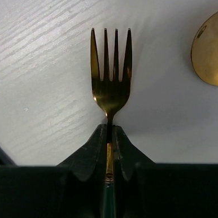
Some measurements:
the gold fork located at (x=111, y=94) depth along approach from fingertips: 0.3 in
